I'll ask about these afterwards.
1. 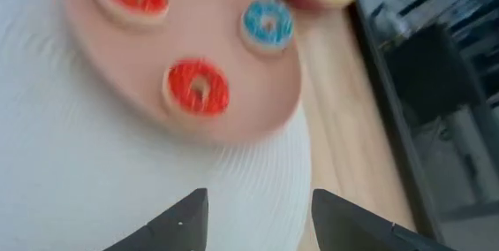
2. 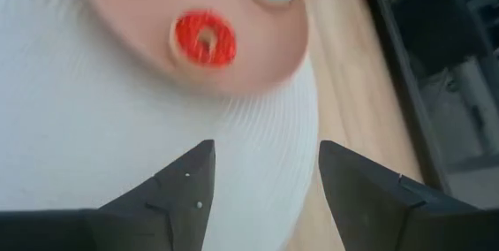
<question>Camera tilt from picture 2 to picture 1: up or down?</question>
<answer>Up.</answer>
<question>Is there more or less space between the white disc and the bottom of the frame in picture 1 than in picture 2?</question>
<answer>Less.</answer>
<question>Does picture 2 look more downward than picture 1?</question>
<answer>Yes.</answer>
